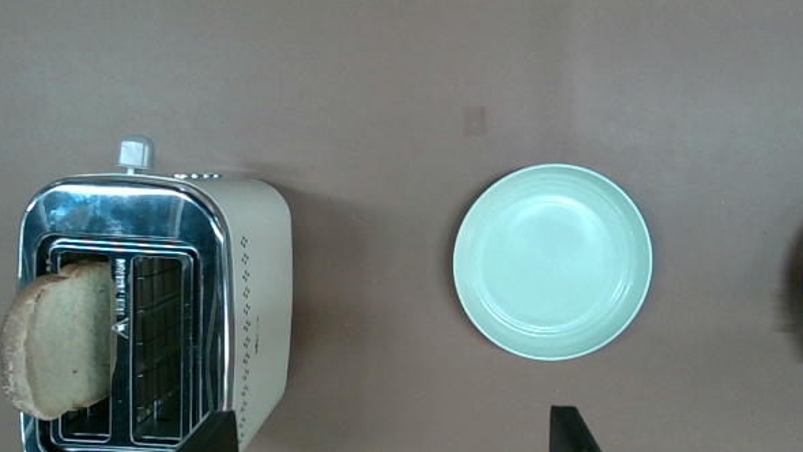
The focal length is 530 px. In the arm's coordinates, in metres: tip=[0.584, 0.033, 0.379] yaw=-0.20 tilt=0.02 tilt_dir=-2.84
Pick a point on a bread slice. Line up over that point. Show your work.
Bread slice: pixel (59, 336)
Where the gripper would land: (428, 243)
Error right in the image ≈ -0.246 m
Error up in the image ≈ -0.030 m
Image right, in the arm's axes = (cos(yaw), sin(yaw)) = (cos(-0.20), sin(-0.20)) = (0.980, -0.199)
Image up, in the arm's axes = (-sin(yaw), cos(yaw)) = (0.199, 0.980)
Move = error right × image right + error up × image up = -0.246 × (0.980, -0.199) + (-0.030) × (0.199, 0.980) = (-0.247, 0.020) m
Goal = tip + move = (0.584, 0.033) + (-0.247, 0.020) = (0.337, 0.053) m
Distance to move = √((-0.247)² + 0.020²) = 0.248 m
Lined up to begin with (within 0.02 m)? 0.248 ≥ 0.02, so no
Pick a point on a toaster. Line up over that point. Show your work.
Toaster: pixel (195, 248)
Where the gripper would land: (428, 243)
Error right in the image ≈ -0.158 m
Error up in the image ≈ 0.026 m
Image right, in the arm's axes = (cos(yaw), sin(yaw)) = (cos(-0.20), sin(-0.20)) = (0.980, -0.199)
Image up, in the arm's axes = (-sin(yaw), cos(yaw)) = (0.199, 0.980)
Move = error right × image right + error up × image up = -0.158 × (0.980, -0.199) + 0.026 × (0.199, 0.980) = (-0.150, 0.057) m
Goal = tip + move = (0.584, 0.033) + (-0.150, 0.057) = (0.434, 0.090) m
Distance to move = √((-0.150)² + 0.057²) = 0.160 m
Lined up to begin with (within 0.02 m)? 0.160 ≥ 0.02, so no
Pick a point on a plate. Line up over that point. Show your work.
Plate: pixel (554, 249)
Where the gripper would land: (428, 243)
Error right in the image ≈ 0.129 m
Error up in the image ≈ -0.008 m
Image right, in the arm's axes = (cos(yaw), sin(yaw)) = (cos(-0.20), sin(-0.20)) = (0.980, -0.199)
Image up, in the arm's axes = (-sin(yaw), cos(yaw)) = (0.199, 0.980)
Move = error right × image right + error up × image up = 0.129 × (0.980, -0.199) + (-0.008) × (0.199, 0.980) = (0.125, -0.034) m
Goal = tip + move = (0.584, 0.033) + (0.125, -0.034) = (0.709, -0.001) m
Distance to move = √(0.125² + (-0.034)²) = 0.130 m
Lined up to begin with (within 0.02 m)? 0.130 ≥ 0.02, so no
